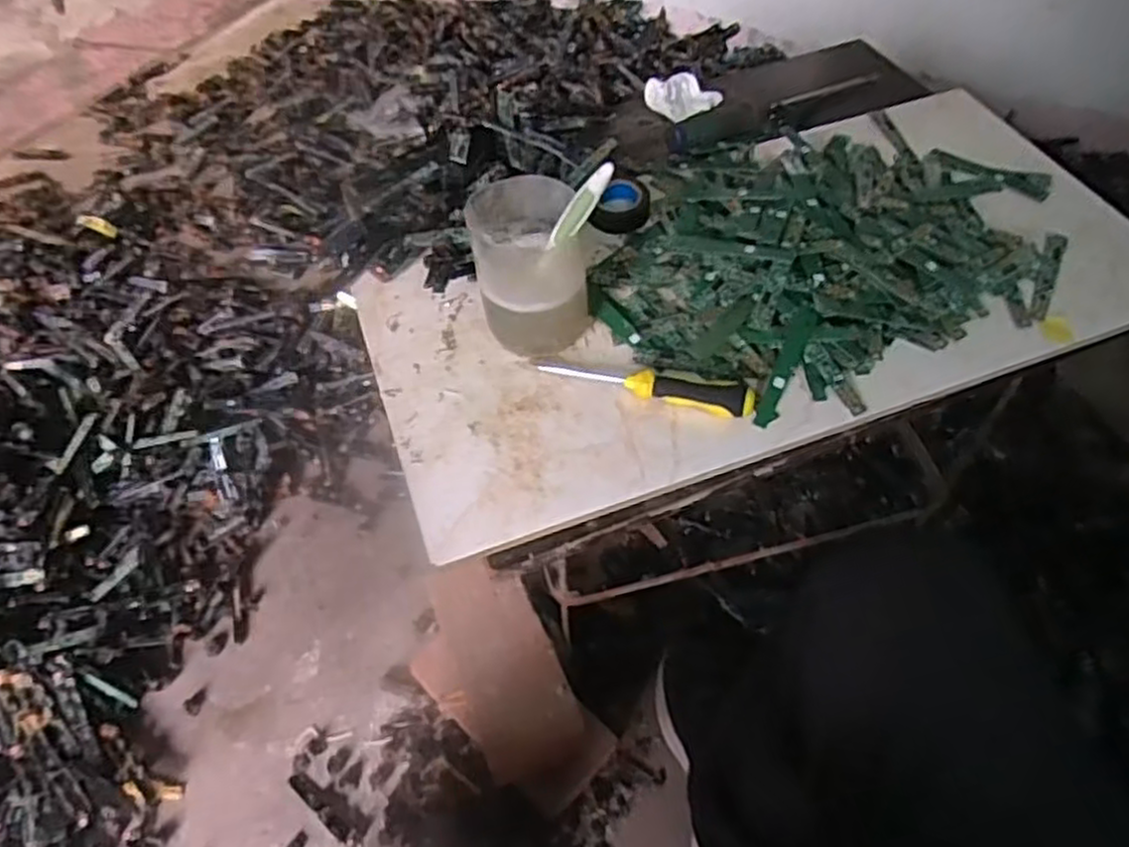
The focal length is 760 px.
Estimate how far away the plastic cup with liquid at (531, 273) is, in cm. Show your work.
Opposite edges: (514, 176), (547, 356)
True span parallel to the image plane: about 12.8 cm
Apparent span = sqrt((547 - 514)^2 + (356 - 176)^2) = 183 px
Distance from the camera = focal length * true span / apparent span = 760 * 12.8 / 183 = 53.2 cm
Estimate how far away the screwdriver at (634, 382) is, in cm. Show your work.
Opposite edges: (534, 366), (756, 399)
True span parallel to the image plane: about 15.6 cm
Apparent span = sqrt((756 - 534)^2 + (399 - 366)^2) = 224 px
Distance from the camera = focal length * true span / apparent span = 760 * 15.6 / 224 = 52.9 cm
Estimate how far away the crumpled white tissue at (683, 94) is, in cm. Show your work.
Opposite edges: (648, 108), (721, 92)
True span parallel to the image plane: about 7.2 cm
Apparent span = sqrt((721 - 648)^2 + (108 - 92)^2) = 75 px
Distance from the camera = focal length * true span / apparent span = 760 * 7.2 / 75 = 73.0 cm
